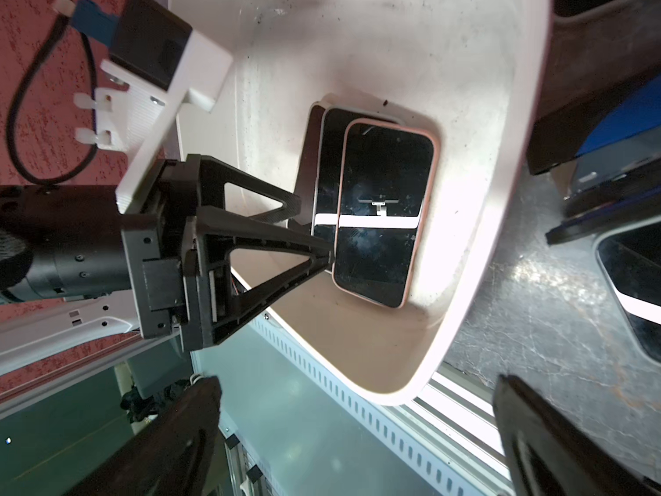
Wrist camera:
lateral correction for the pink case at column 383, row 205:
Right.
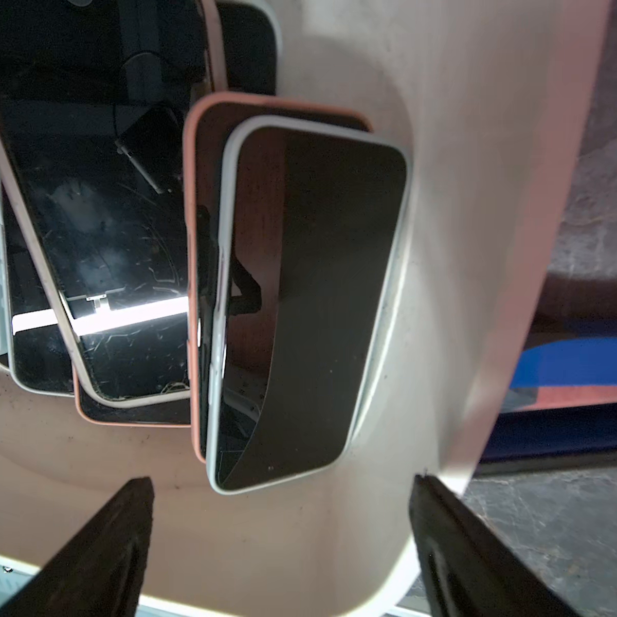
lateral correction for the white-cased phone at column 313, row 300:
Right.
